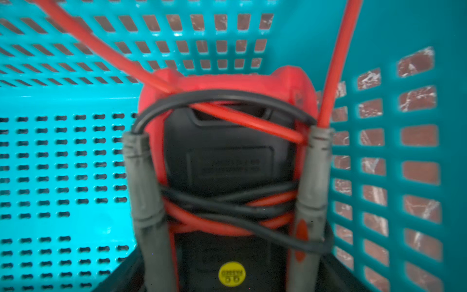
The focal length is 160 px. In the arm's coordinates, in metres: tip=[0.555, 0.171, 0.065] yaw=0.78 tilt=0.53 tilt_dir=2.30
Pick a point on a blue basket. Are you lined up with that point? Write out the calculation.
Blue basket: pixel (68, 99)
Where the gripper would land: (230, 237)
Gap right in the picture ≈ -0.127 m
Gap up in the picture ≈ 0.083 m
Picture right, in the arm's axes = (cos(yaw), sin(yaw)) = (cos(0.78), sin(0.78)) = (0.711, 0.703)
Picture up, in the arm's axes = (-sin(yaw), cos(yaw)) = (-0.703, 0.711)
Move = gap right × picture right + gap up × picture up = -0.127 × (0.711, 0.703) + 0.083 × (-0.703, 0.711) = (-0.149, -0.030) m
Target = tip + move = (0.555, 0.171) + (-0.149, -0.030) = (0.406, 0.141) m
Distance to move = √((-0.149)² + (-0.030)²) = 0.152 m
Lined up (within 0.02 m)? 0.152 ≥ 0.02, so no
